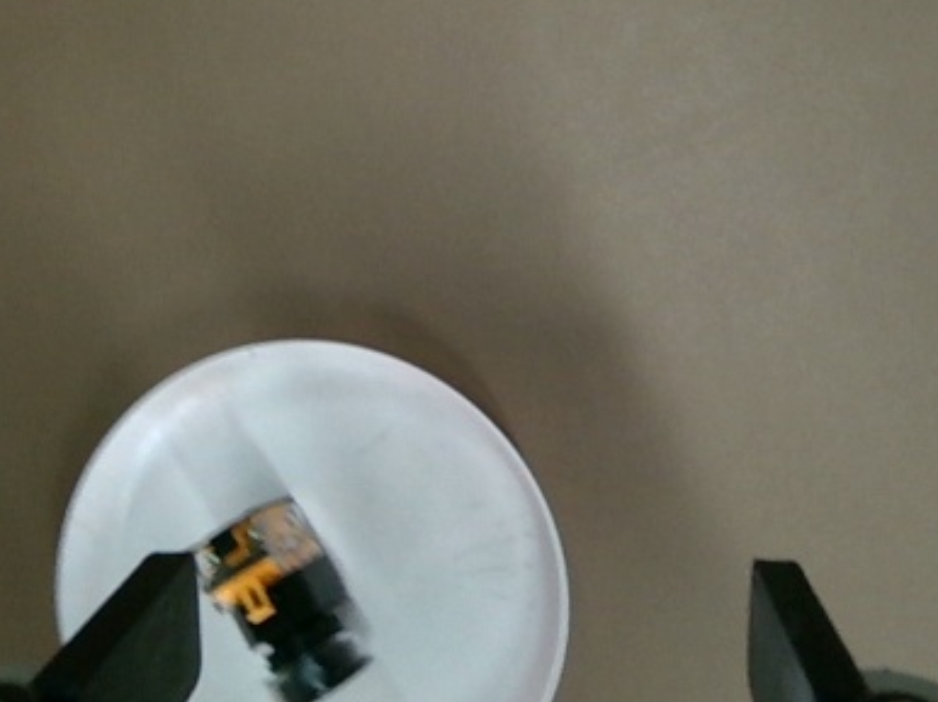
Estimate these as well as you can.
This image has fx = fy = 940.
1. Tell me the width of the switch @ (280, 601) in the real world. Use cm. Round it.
Somewhere near 4 centimeters.
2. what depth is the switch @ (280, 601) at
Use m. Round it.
Its depth is about 0.32 meters.
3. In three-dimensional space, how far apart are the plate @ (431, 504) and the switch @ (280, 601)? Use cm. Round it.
approx 6 centimeters
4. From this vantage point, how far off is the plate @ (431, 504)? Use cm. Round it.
It's 35 centimeters away.
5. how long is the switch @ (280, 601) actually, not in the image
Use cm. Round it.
Maybe 6 centimeters.
